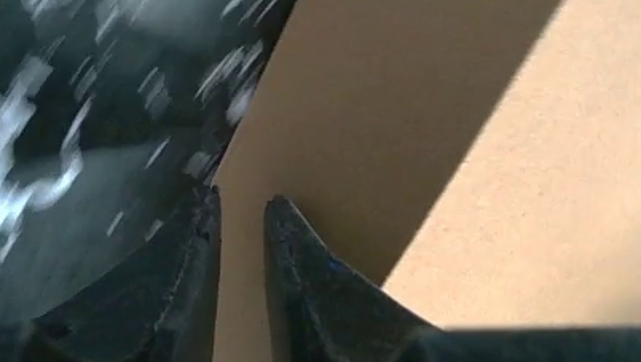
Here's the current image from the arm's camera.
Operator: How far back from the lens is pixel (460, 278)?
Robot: It's roughly 5.6 in from the lens.
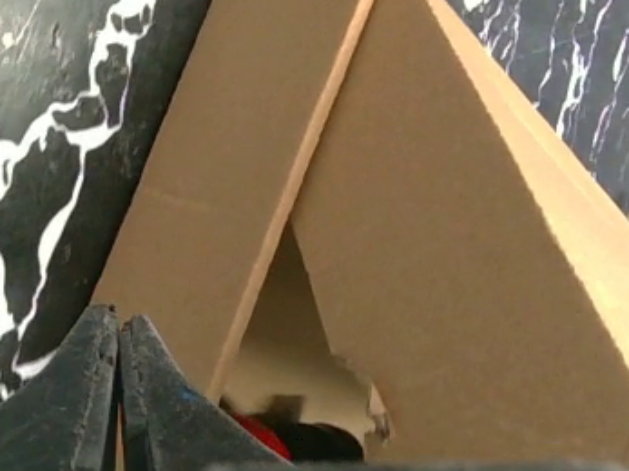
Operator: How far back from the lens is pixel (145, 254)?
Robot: It's roughly 9.3 in from the lens.
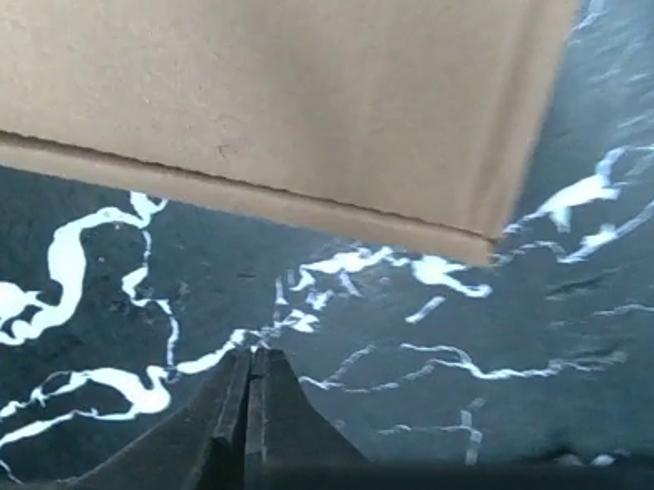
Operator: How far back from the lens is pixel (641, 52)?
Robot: It's roughly 6.5 in from the lens.
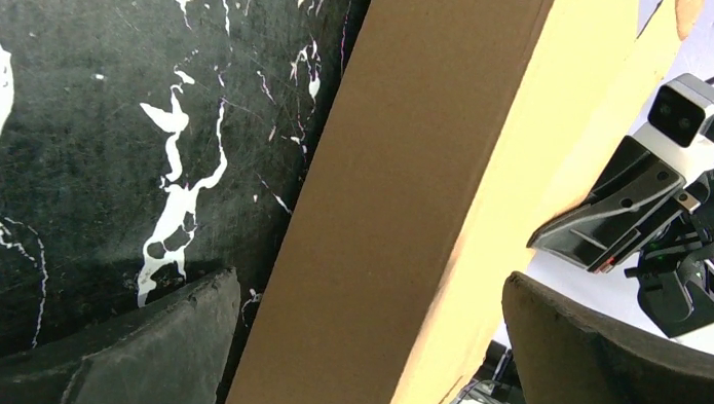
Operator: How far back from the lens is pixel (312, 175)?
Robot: It's roughly 6.0 in from the lens.
